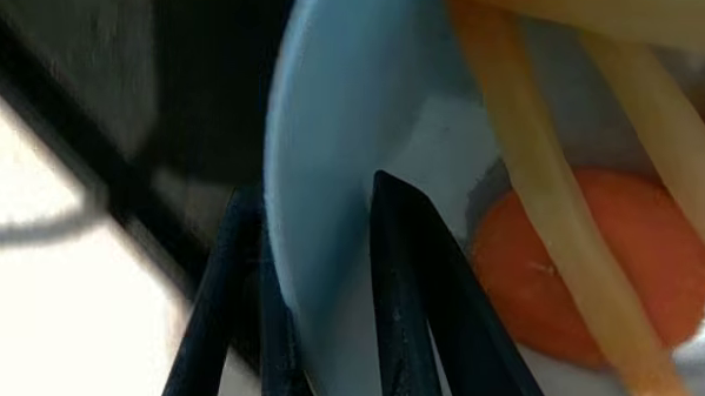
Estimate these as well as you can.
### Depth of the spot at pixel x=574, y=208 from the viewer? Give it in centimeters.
13.6 centimeters

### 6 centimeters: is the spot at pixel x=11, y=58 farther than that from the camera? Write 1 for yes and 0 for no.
1

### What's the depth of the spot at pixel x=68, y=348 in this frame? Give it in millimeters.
218 millimeters

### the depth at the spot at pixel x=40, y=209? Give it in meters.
0.193 meters

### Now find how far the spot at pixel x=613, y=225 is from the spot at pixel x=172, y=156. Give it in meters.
0.090 meters

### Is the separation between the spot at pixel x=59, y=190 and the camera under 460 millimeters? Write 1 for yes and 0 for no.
1

